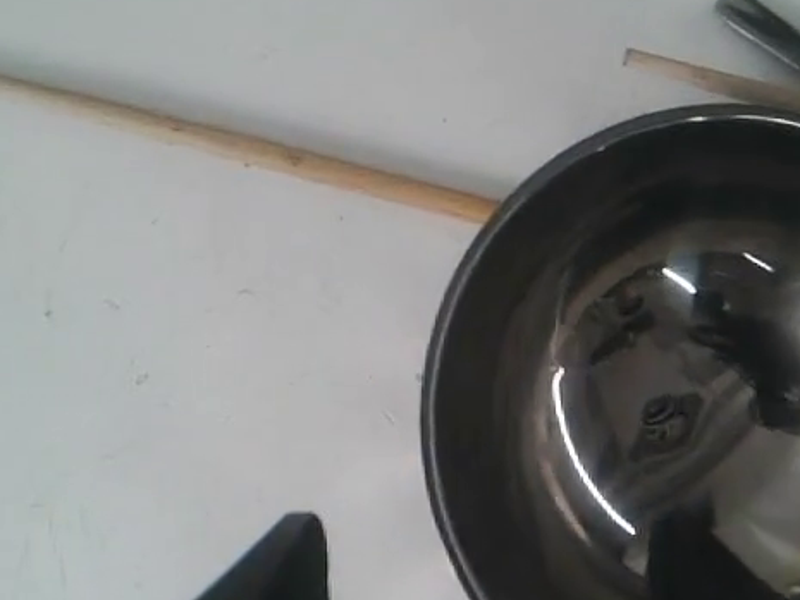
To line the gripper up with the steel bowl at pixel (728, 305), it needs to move 5.2 cm to the right.
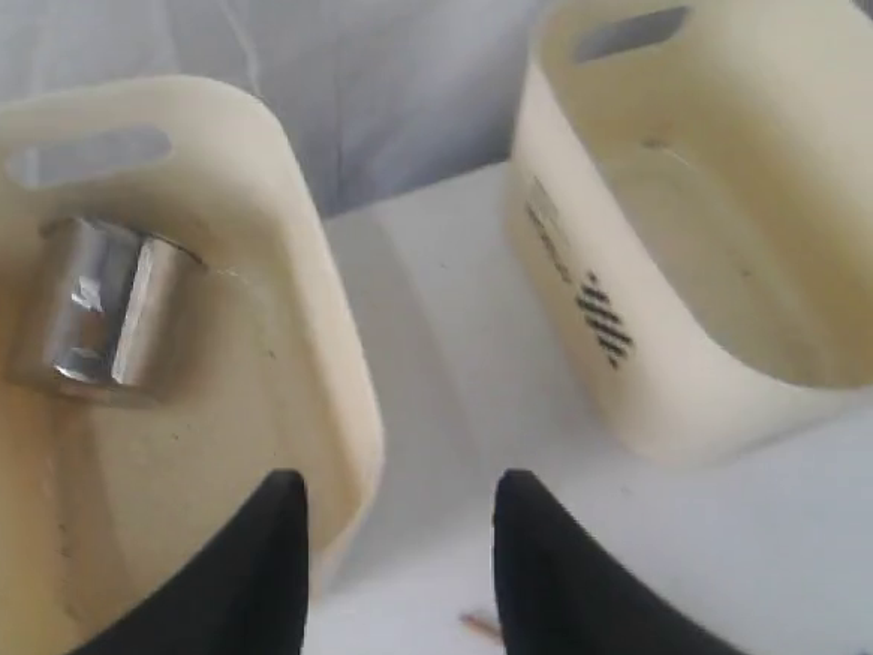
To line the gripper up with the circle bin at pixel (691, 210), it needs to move 19.8 cm to the right.
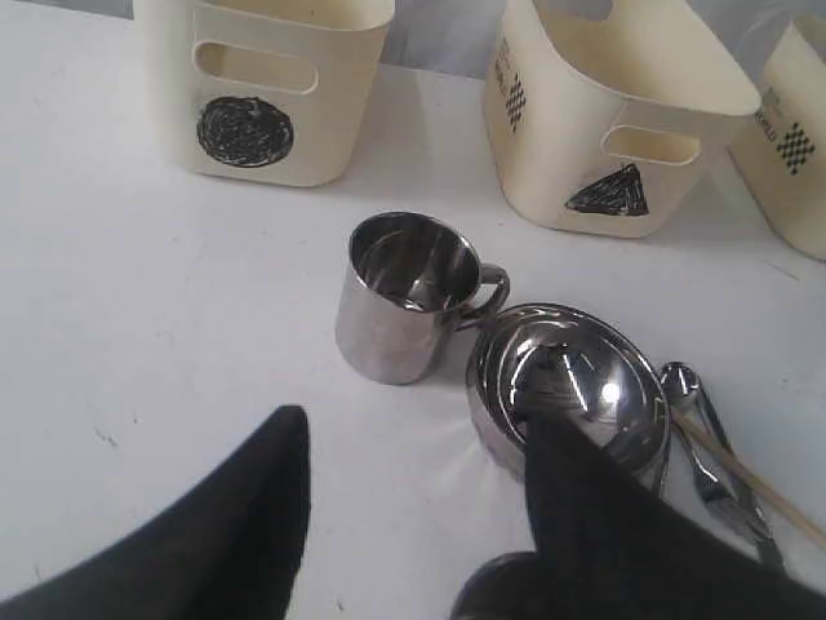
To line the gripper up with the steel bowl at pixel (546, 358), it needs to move 8.4 cm to the right.
